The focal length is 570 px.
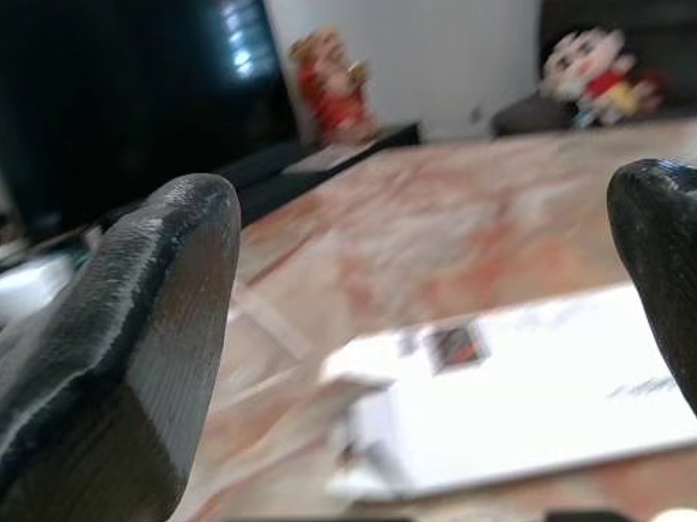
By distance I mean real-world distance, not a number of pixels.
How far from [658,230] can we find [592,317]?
26.6 cm

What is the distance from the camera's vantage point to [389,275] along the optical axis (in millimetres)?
506

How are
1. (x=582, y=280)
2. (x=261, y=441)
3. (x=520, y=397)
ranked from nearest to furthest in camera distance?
(x=520, y=397) → (x=261, y=441) → (x=582, y=280)

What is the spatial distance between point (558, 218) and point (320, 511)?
37.1 centimetres

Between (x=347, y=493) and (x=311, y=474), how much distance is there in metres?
0.027

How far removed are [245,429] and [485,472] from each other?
155 mm

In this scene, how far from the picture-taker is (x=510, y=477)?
0.256 metres

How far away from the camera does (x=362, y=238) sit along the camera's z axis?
0.610 m

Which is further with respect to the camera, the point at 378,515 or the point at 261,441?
the point at 261,441

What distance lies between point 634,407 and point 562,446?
0.042m

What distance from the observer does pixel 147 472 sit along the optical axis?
6.9 centimetres

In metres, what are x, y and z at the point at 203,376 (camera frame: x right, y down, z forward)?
(-0.020, 0.016, 0.082)

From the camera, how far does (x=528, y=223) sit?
0.544 metres

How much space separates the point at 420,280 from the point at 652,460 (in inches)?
10.01

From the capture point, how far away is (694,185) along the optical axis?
0.078 m

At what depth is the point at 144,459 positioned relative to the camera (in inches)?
2.69

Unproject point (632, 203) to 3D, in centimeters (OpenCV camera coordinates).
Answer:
(4.7, -0.9, 9.1)

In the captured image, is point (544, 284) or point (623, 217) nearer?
point (623, 217)

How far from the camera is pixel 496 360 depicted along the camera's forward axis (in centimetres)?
30.9

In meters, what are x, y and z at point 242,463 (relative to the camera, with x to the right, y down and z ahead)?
(-0.058, 0.112, 0.323)

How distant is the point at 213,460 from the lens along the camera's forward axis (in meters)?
0.332

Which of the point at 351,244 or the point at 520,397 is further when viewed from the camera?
the point at 351,244

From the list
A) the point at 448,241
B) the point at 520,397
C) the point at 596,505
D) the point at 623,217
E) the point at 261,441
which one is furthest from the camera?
the point at 448,241
